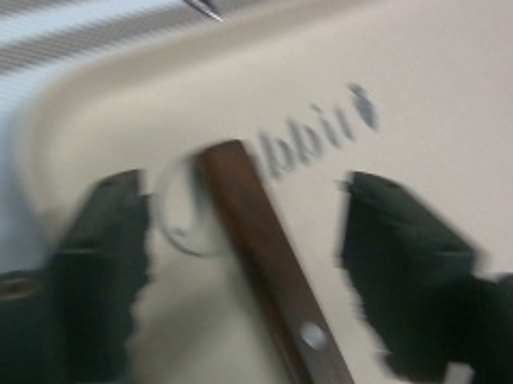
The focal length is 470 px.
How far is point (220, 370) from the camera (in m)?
0.121
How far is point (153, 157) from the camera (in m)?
0.143
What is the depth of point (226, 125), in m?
0.156
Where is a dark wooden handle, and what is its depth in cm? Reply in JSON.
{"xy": [303, 340], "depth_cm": 12.3}
